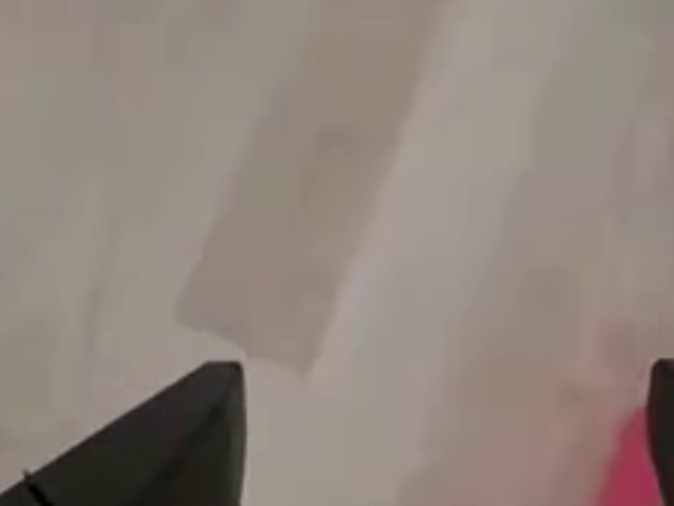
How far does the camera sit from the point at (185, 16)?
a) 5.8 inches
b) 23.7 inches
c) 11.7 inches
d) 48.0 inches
c
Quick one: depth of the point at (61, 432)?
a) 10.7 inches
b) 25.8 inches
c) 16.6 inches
a
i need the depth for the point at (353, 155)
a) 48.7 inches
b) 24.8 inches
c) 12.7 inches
c
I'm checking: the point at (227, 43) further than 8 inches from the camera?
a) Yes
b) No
a
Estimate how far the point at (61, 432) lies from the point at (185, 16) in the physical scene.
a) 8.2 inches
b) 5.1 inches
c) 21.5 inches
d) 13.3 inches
b
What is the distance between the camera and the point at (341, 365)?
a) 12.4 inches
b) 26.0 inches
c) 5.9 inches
a
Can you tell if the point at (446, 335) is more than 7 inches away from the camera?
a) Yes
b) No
a
